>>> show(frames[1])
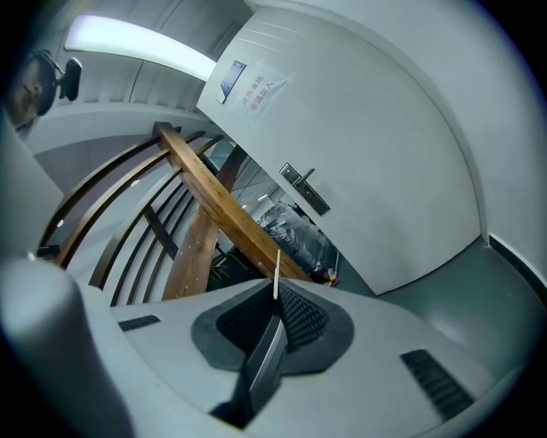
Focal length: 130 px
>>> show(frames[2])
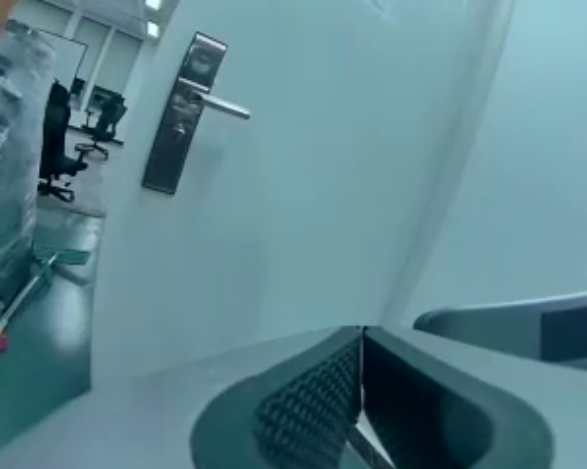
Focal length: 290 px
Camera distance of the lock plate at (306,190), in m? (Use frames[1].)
about 0.67 m

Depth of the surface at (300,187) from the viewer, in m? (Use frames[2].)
about 0.74 m

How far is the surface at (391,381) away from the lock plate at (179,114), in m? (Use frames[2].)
about 0.63 m

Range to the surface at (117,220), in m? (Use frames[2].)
about 0.62 m

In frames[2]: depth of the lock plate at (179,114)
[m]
about 0.58 m

